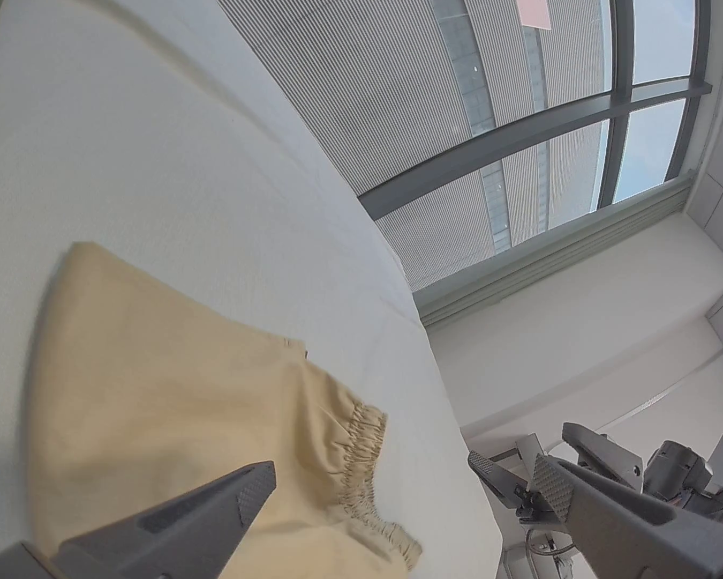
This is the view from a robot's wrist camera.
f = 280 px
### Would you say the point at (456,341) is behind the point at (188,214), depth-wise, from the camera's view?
Yes

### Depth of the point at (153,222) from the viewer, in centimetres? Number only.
19

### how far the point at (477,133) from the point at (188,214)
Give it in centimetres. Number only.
144

